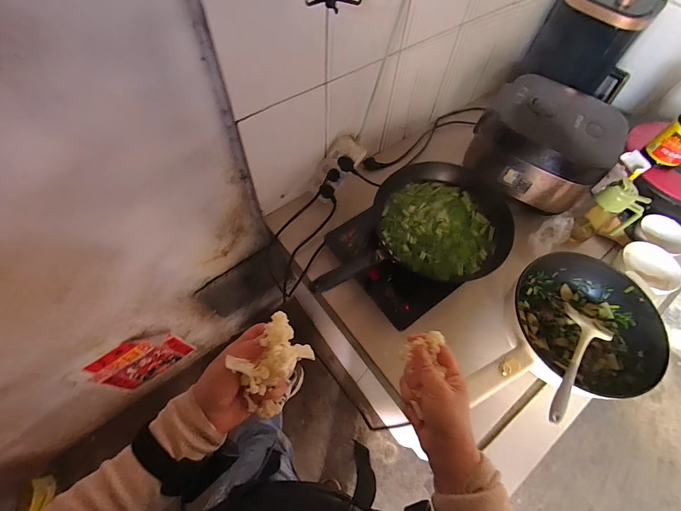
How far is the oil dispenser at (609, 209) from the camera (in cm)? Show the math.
Edge pixels: (569, 239), (633, 183)
Actual size ≈ 20.6 cm
Size in pixels = √((633 − 569)² + (239 − 183)²) = 85 px
Focal length ≈ 330 px
Distance from the camera = focal length × actual size / size in pixels = 330 × 20.6 / 85 = 80.0 cm
